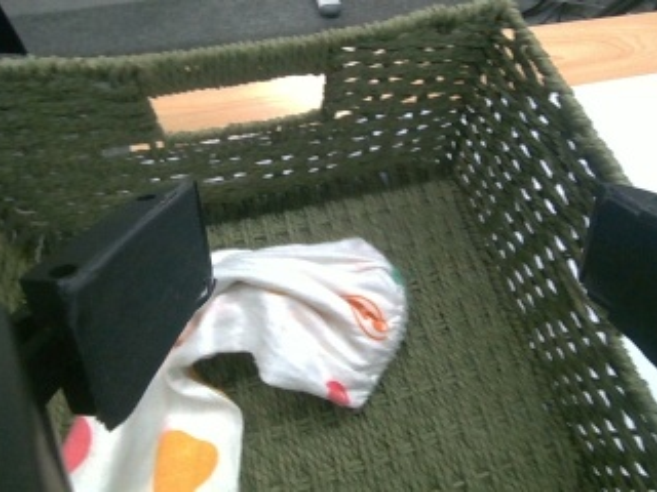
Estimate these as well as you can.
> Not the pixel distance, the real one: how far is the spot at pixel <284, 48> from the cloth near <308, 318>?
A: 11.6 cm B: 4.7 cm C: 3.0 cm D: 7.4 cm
A
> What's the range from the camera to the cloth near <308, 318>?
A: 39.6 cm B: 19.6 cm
B
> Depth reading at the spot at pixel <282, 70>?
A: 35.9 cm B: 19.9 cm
B
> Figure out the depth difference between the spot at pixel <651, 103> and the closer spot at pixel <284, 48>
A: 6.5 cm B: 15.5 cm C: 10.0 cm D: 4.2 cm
B
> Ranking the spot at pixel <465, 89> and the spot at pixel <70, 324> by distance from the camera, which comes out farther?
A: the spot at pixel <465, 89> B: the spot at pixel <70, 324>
A
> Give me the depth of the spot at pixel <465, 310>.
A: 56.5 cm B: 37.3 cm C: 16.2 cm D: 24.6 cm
D
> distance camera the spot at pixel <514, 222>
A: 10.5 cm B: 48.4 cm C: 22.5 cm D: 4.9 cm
C
